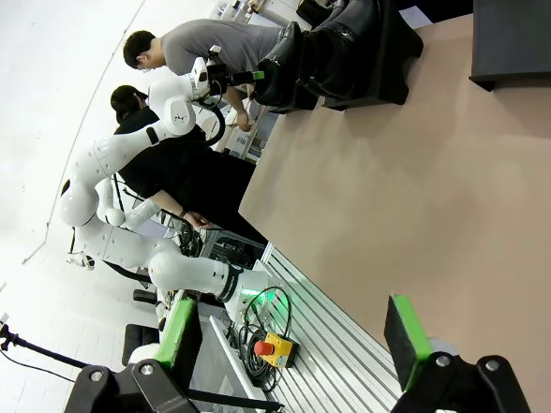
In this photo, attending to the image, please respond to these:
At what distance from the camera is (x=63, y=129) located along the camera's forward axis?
9.481 feet

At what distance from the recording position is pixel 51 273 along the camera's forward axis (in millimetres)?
2813

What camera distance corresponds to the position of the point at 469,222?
0.390 m

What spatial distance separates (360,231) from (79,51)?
338.6 centimetres

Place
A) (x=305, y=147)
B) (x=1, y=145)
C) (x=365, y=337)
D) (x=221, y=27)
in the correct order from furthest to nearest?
1. (x=1, y=145)
2. (x=221, y=27)
3. (x=305, y=147)
4. (x=365, y=337)

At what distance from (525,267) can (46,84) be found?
3.741m

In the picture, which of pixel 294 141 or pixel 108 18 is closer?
pixel 294 141

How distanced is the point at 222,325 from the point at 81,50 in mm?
3031

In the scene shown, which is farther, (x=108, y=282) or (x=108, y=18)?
(x=108, y=282)

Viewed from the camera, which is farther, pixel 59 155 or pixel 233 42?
pixel 59 155

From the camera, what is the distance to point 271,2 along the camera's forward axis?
8.745 feet

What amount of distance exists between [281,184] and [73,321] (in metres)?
2.503

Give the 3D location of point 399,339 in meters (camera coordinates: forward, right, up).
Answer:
(0.111, 0.045, -0.048)

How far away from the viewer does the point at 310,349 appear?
79.3cm

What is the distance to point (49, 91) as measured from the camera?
2.725m

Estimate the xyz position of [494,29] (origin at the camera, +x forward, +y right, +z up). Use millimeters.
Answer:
(343, 292, 240)

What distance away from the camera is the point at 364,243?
56.5cm

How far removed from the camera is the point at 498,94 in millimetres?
396

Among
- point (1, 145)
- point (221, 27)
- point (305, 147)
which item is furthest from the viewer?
point (1, 145)

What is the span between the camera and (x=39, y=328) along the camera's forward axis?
7.021ft

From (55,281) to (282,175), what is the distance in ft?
9.528

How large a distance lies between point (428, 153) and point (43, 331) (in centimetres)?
286.8

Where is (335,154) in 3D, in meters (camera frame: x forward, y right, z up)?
(0.766, 0.139, 0.121)
